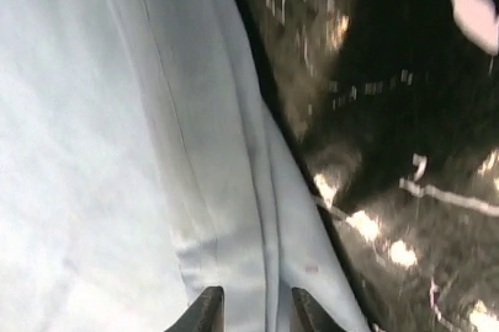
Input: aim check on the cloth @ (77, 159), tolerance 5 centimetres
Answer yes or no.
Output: No
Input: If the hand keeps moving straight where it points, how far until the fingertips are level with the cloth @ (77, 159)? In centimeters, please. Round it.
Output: 6
